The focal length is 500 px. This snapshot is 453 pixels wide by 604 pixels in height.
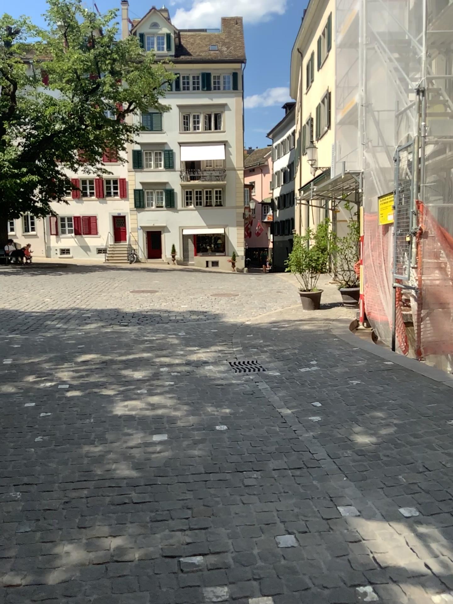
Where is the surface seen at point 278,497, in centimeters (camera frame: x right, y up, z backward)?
(28, -110, -280)

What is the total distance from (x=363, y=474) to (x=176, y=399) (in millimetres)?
1975

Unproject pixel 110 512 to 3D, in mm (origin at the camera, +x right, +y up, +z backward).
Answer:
(-611, -1110, -2629)

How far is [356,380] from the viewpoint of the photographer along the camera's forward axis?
4969 millimetres

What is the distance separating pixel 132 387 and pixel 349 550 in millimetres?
2982

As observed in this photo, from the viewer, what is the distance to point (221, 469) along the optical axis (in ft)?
10.3

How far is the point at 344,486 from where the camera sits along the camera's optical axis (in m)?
2.93

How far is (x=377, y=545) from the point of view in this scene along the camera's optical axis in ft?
7.72

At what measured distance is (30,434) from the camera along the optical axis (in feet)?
12.1

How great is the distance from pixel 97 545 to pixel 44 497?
60 cm

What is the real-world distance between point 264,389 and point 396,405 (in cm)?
124

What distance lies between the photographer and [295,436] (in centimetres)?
370

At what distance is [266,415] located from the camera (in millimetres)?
4156

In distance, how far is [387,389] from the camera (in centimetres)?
464

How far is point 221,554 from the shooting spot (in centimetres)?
228

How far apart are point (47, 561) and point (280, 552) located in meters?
1.05

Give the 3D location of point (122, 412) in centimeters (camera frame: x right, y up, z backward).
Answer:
(-87, -93, -416)
